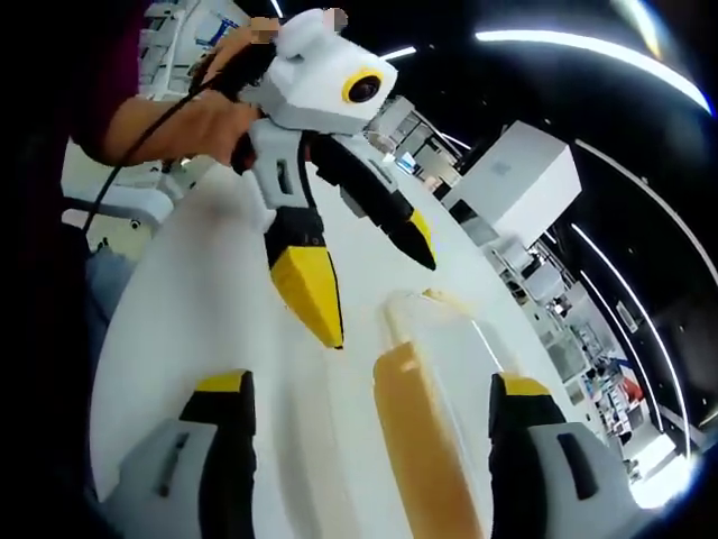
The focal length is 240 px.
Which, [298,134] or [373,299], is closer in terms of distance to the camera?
[298,134]

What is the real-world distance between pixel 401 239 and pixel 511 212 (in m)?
3.200

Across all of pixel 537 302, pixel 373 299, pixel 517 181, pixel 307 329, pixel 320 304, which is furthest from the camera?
pixel 517 181

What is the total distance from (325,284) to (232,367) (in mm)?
82

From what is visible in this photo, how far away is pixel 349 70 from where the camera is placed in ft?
0.311

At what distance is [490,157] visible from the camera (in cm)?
314.1

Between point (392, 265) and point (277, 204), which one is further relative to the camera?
point (392, 265)

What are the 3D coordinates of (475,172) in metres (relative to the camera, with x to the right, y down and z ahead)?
(1.633, -1.625, 3.325)

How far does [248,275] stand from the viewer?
171 millimetres

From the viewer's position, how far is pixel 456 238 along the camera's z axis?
917 millimetres

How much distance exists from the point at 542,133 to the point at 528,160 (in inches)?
23.40

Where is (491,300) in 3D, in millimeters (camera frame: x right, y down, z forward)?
(349, 80, 637)

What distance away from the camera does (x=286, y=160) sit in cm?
11.1

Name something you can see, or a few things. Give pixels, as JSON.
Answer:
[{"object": "long amber latch", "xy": [421, 449]}, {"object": "storage box", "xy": [438, 371]}]

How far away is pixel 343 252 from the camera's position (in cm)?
29.2

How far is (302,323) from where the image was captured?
0.176 m

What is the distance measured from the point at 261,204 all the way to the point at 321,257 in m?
0.188

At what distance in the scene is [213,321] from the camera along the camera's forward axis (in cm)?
12.6
